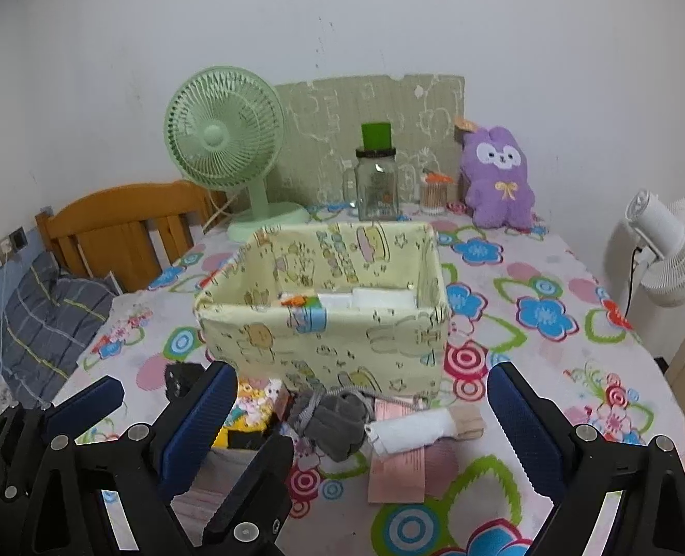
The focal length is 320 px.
Guess how far the surface at column 107, row 392 is from the lens. (Unit: cm) Reply in plain English. The distance between the lens and the surface at column 107, row 392 is 12.7 cm.
Need the closer of the surface at column 228, row 298 and the surface at column 132, row 435 to the camera. Reply in plain English. Comparing the surface at column 228, row 298 with the surface at column 132, row 435, the nearer to the camera is the surface at column 132, row 435.
So how far away from us is the surface at column 435, row 147 in this picture? (Unit: cm) Reply in plain English. The distance from the camera to the surface at column 435, row 147 comes out to 60.7 cm.
Which is at a greater distance from the camera, the surface at column 603, row 321 or the surface at column 239, row 223? Reply in plain English. Looking at the surface at column 603, row 321 and the surface at column 239, row 223, the one further back is the surface at column 239, row 223.
Please report the distance between the lens and the surface at column 495, row 128. (Unit: cm) Reply in plain English. Along the camera's viewing axis, the surface at column 495, row 128 is 54.5 cm out.
What's the 3D distance the surface at column 239, row 223 to the surface at column 495, row 128? (Unit: cm) Reply in plain English. From the surface at column 239, row 223 to the surface at column 495, row 128 it is 55.7 cm.
